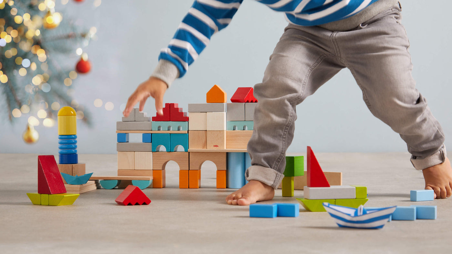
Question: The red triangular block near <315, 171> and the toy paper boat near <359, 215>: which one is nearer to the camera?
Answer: The toy paper boat.

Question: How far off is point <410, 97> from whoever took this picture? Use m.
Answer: Approx. 1.525 meters.

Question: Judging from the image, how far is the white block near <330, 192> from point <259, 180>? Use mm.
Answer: Approx. 225 millimeters.

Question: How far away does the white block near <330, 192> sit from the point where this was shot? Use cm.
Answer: Approx. 138.0 centimeters.

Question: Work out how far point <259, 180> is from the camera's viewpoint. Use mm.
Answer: Approx. 1552 millimeters.

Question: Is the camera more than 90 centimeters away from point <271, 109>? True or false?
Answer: True.

